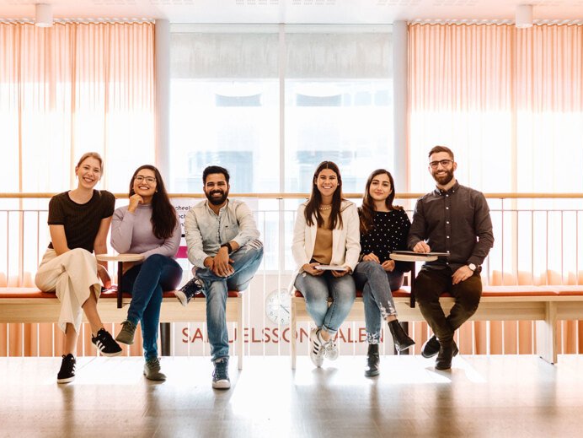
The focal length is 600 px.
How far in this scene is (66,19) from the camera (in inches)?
242

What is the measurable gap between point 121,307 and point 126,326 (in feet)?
1.10

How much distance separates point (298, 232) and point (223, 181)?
22.6 inches

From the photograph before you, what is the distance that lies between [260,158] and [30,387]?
3737 mm

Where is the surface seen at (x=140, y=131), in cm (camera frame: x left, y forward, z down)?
(158, 621, -92)

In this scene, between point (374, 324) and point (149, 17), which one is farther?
point (149, 17)

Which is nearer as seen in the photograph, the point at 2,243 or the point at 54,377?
the point at 54,377

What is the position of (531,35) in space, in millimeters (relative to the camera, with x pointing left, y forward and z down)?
(-2526, 6321, -1936)

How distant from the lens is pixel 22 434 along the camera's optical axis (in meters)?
2.55

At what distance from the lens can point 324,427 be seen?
8.66 feet

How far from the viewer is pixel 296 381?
3.42m

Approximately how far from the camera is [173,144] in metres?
6.44

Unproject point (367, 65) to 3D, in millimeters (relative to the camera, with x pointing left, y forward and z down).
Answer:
(-828, 6488, -1667)

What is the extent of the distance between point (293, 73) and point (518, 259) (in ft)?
10.1

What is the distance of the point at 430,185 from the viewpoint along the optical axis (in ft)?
20.6

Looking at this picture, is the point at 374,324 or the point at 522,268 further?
the point at 522,268

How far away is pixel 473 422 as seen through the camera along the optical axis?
2718 millimetres

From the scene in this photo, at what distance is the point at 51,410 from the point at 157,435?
68cm

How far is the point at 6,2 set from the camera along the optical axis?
221 inches

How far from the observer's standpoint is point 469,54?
248 inches

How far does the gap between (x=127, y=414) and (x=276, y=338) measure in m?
3.58
